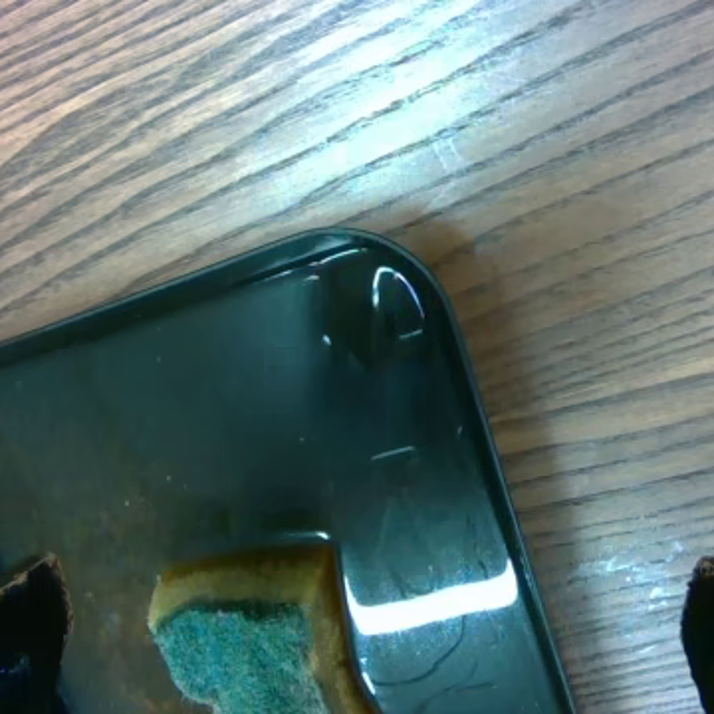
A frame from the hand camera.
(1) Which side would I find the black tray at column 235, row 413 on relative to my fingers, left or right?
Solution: left
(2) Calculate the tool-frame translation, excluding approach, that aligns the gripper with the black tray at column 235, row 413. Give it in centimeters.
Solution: left 4.1 and down 2.2
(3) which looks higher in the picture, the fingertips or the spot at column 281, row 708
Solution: the fingertips
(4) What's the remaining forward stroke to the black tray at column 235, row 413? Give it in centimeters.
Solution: 9.2
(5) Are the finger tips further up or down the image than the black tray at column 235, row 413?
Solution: down
